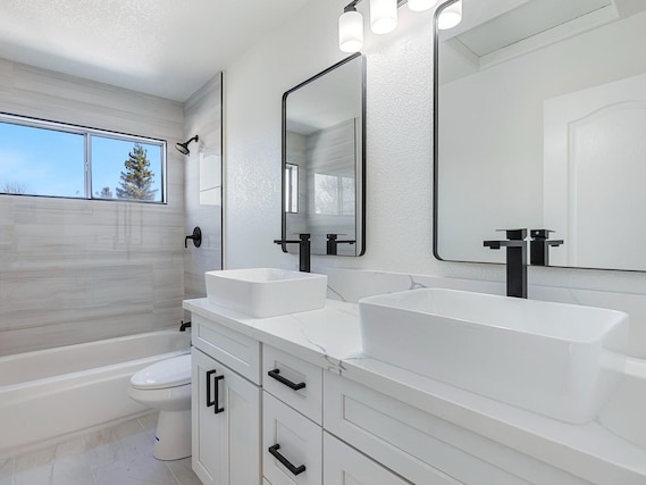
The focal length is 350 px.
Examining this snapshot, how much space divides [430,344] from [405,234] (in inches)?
27.2

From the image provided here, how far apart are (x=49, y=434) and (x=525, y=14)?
300cm

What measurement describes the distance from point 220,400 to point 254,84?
6.07 ft

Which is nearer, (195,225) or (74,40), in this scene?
(74,40)

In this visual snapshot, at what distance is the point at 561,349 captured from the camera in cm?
57

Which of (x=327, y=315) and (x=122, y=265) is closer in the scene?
(x=327, y=315)

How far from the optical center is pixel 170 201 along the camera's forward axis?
10.3 feet

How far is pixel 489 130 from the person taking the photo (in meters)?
1.15

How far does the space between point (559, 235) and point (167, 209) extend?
9.78ft

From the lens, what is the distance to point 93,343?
104 inches

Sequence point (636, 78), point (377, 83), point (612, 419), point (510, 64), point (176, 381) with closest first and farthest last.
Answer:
1. point (612, 419)
2. point (636, 78)
3. point (510, 64)
4. point (377, 83)
5. point (176, 381)

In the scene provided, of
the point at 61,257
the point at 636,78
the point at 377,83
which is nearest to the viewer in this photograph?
the point at 636,78

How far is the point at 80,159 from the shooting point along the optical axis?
8.97ft

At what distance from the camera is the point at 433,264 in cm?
128

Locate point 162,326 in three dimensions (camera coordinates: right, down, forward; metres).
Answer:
(-1.44, 0.76, 3.07)

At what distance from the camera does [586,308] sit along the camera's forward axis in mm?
829

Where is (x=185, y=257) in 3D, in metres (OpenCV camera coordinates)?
(-1.27, 0.14, 3.15)

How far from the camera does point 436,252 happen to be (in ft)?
4.11

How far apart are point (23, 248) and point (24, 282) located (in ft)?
0.81

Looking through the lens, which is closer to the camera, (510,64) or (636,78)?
(636,78)

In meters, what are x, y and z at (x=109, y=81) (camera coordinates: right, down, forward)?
(-1.69, -1.27, 2.68)

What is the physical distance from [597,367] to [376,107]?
119 centimetres

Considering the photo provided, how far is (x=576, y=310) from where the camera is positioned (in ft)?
2.77
